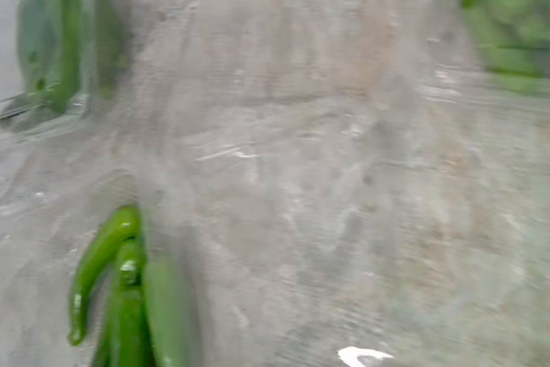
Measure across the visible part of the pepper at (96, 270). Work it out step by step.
Physical size ≈ 8.8 cm
Edge pixels: (70, 321), (131, 205)
Size in the image = √((131 - 70)² + (321 - 205)²) = 131 px
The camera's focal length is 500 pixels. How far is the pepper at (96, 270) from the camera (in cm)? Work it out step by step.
Distance from the camera = focal length × physical size / size in the image = 500 × 8.8 / 131 = 33.6 cm
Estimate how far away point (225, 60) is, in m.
0.36
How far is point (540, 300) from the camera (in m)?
0.27
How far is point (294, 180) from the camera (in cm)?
32.6
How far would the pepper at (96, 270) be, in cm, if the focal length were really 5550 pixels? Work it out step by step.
Distance from the camera = focal length × physical size / size in the image = 5550 × 8.8 / 131 = 372.8 cm
